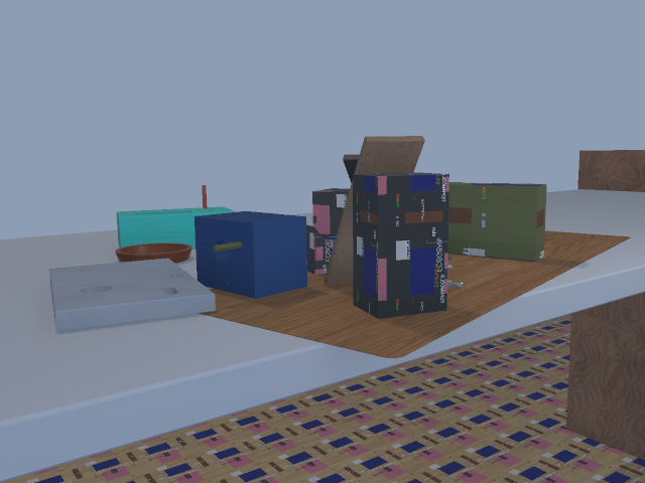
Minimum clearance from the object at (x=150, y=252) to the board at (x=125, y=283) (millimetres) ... 36
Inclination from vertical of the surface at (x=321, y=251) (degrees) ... 0
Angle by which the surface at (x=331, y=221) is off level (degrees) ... 90
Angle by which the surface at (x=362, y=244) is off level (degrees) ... 90
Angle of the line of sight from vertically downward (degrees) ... 81
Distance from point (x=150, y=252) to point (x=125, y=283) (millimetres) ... 226
